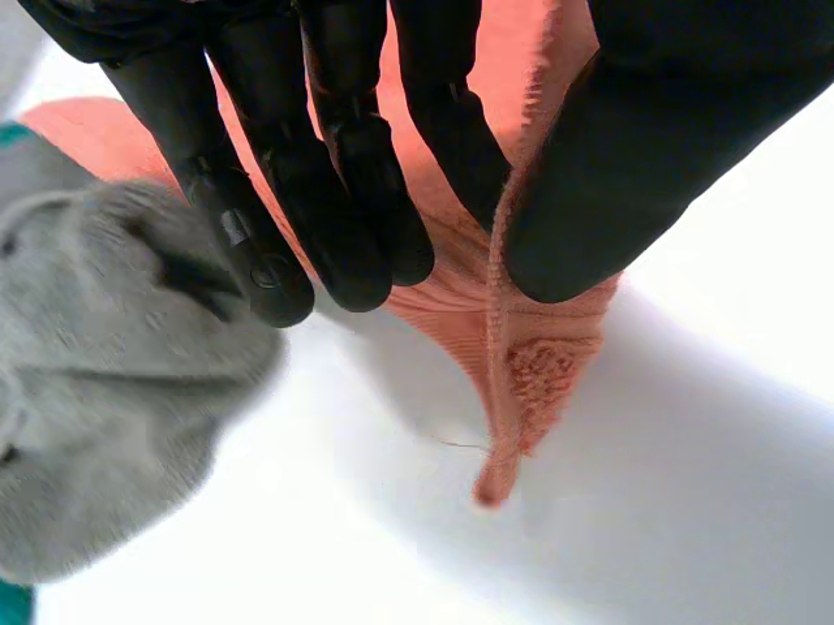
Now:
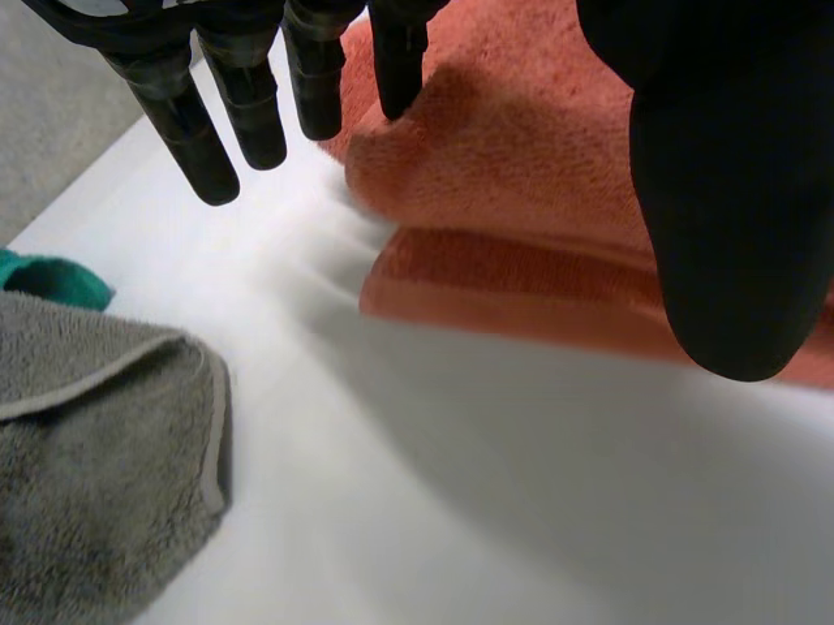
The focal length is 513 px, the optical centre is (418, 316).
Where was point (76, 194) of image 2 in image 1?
[38, 88]
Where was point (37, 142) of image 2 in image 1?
out of view
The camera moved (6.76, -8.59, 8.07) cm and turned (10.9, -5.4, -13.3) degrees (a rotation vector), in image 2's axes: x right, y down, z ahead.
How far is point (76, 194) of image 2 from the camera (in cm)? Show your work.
Same point in image 1: (38, 88)
Lens distortion: small
Corrected for the turn = (38, 88) rotated by (-10.9, 5.4, 13.3) degrees = (175, 141)
Parallax in x = 175 - 76 = 99 px
Pixels from centre = 175 - 418 = -243 px
Depth = (focal length * move right - pixels from centre * move ahead) / parallax = (513 * 6.76 - (-243) * 8.07) / 99 = (3467.88 - (-1961.01)) / 99 = 5428.89 / 99 = 54.8 cm
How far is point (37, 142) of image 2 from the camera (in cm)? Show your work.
Same point in image 1: out of view, so can't triangulate
Depth ≈ 55.3 cm
